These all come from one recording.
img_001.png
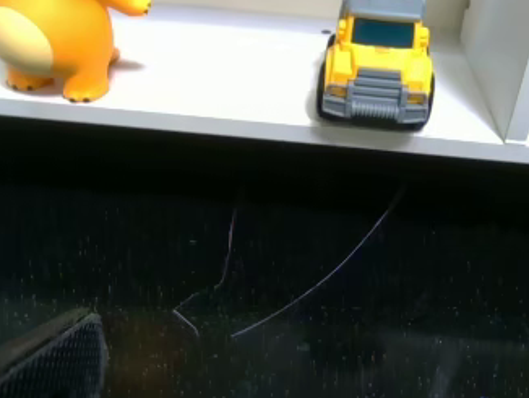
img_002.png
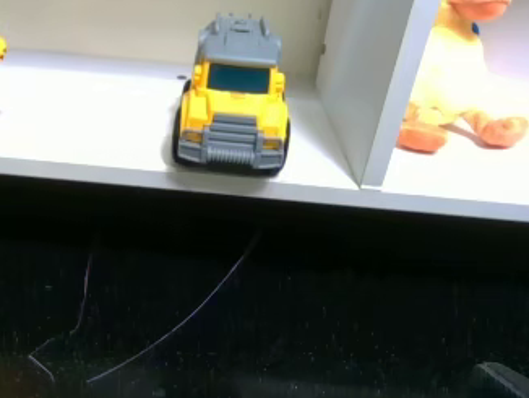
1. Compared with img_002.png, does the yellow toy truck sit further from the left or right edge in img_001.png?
left
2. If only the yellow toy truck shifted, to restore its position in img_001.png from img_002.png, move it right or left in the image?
right
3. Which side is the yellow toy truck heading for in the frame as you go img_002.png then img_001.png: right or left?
right
